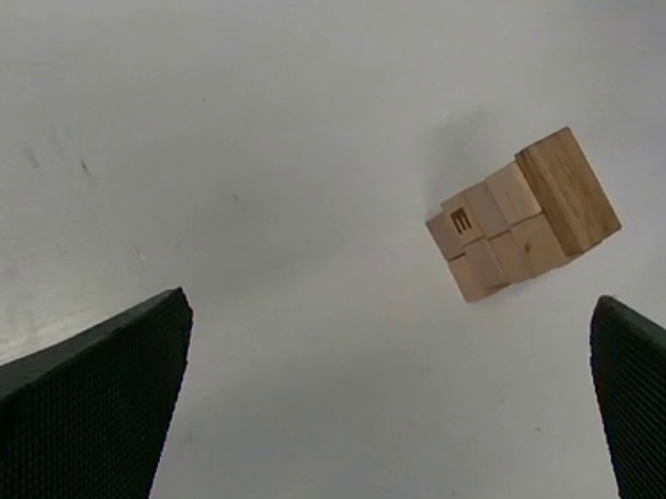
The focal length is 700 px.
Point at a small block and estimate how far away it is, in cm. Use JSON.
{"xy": [512, 194], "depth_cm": 36.5}
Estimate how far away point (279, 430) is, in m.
0.398
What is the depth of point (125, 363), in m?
0.117
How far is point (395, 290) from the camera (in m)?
0.444
